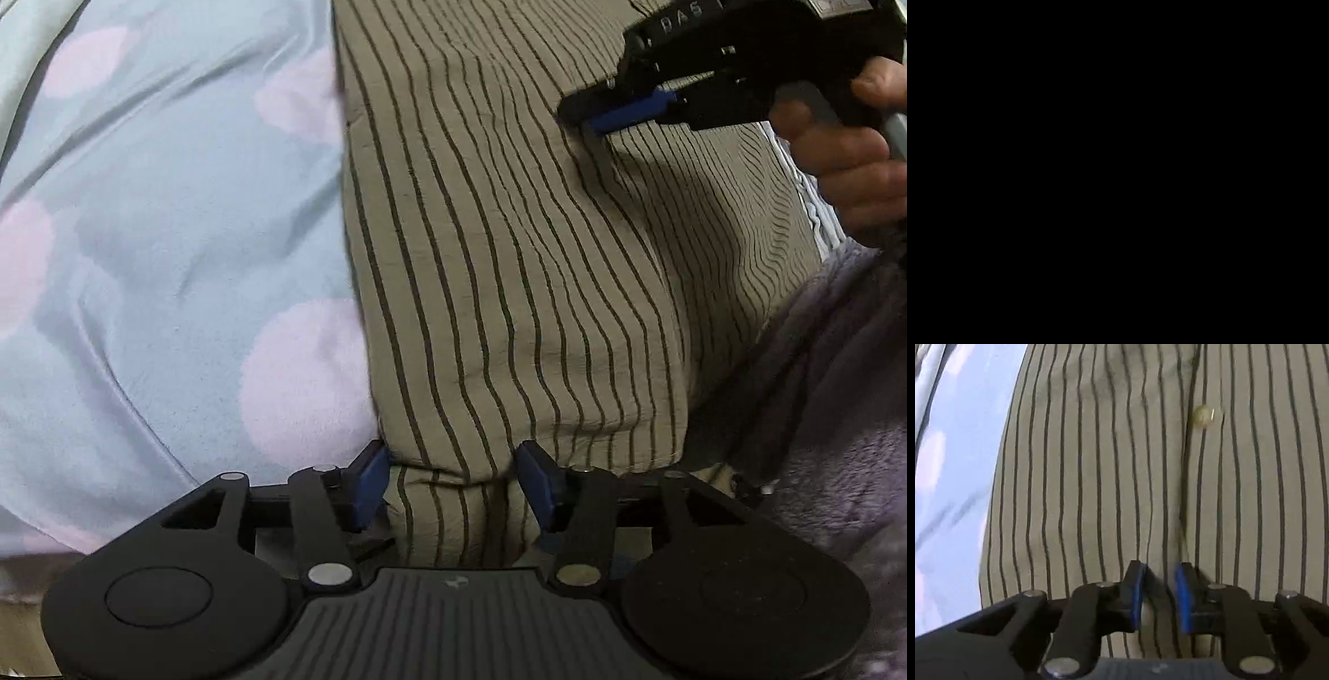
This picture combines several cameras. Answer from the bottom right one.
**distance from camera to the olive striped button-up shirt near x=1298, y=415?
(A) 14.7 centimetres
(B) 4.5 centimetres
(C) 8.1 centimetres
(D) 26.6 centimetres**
A

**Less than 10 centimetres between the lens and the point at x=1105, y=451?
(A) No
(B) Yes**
A

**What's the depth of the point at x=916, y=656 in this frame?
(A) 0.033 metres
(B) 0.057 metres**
B

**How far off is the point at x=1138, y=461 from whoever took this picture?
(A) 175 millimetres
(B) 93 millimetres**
A

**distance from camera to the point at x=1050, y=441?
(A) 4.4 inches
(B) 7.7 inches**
B

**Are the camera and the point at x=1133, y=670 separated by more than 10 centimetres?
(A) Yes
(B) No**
B

